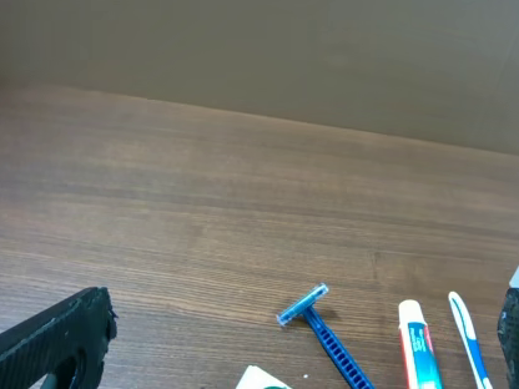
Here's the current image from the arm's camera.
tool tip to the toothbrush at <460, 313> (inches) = 10.5
